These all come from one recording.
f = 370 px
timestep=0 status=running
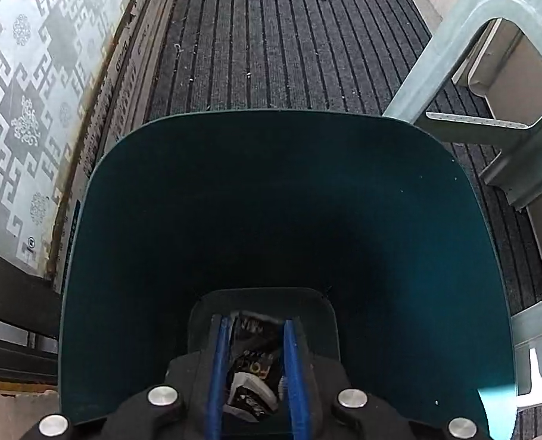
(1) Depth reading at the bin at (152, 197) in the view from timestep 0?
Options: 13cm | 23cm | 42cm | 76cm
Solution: 23cm
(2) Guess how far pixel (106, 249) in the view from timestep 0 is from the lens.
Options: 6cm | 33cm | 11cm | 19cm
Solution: 19cm
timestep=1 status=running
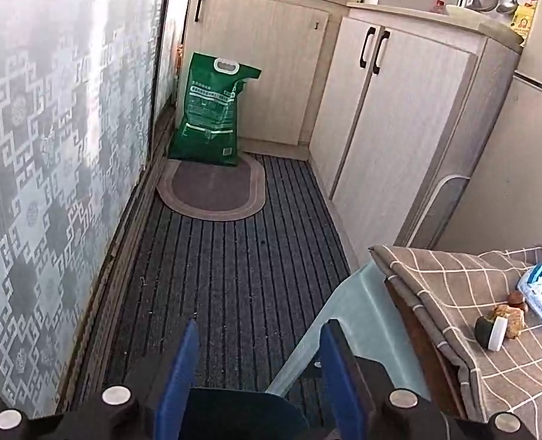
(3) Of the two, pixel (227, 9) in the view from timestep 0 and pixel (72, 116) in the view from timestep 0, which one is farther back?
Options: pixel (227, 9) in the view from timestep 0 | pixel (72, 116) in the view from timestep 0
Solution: pixel (227, 9) in the view from timestep 0
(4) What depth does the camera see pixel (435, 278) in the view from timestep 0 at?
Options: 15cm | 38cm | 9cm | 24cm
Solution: 24cm
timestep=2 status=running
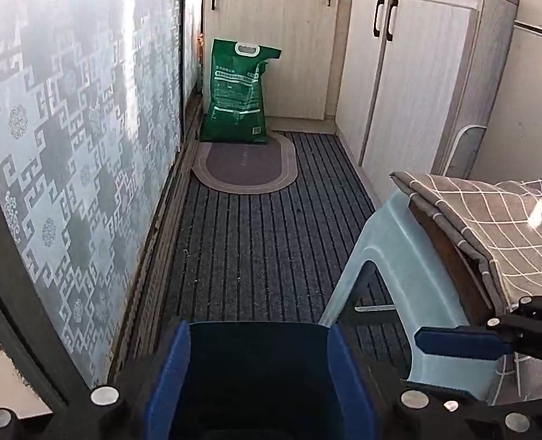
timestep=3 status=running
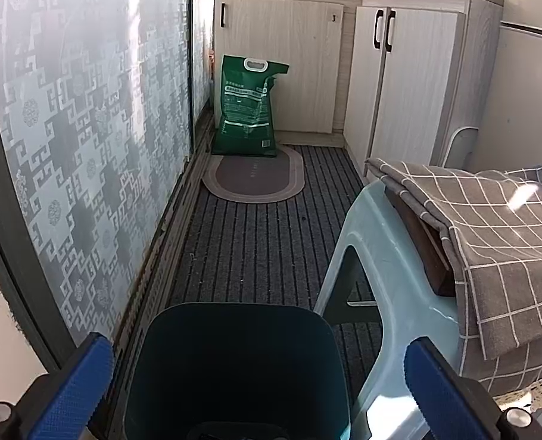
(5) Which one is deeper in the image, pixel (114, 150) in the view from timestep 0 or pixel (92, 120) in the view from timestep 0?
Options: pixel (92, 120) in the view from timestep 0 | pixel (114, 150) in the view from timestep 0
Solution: pixel (92, 120) in the view from timestep 0
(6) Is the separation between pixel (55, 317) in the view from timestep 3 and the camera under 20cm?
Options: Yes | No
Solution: No
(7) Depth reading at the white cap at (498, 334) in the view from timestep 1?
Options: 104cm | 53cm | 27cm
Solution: 27cm
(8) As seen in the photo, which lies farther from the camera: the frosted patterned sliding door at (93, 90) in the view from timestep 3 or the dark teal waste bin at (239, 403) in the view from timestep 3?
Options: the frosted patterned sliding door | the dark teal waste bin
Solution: the dark teal waste bin
